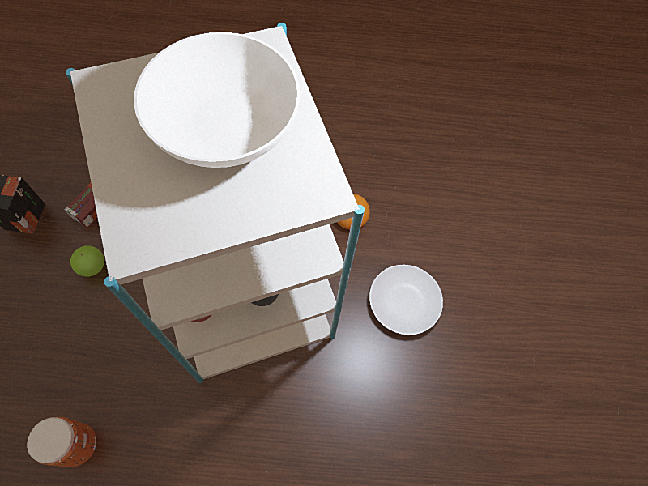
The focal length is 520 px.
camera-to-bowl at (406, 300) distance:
112.6 centimeters
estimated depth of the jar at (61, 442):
87.3 centimeters
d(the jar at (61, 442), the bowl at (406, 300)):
69.6 centimeters
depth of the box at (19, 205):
109.3 centimeters
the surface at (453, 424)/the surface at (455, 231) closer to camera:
the surface at (453, 424)
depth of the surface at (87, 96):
64.3 centimeters
